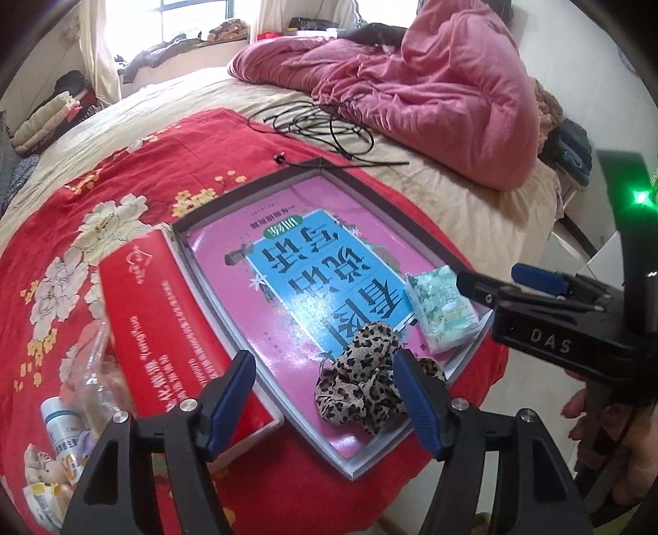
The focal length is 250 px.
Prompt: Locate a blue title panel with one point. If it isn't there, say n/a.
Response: 304,268

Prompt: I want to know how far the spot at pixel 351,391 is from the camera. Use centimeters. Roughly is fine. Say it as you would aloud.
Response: Seventeen centimetres

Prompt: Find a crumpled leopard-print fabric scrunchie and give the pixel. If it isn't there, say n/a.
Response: 362,391

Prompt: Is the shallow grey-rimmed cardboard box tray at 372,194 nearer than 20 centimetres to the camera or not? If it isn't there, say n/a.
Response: No

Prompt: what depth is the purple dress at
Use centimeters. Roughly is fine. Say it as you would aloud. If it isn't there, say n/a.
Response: n/a

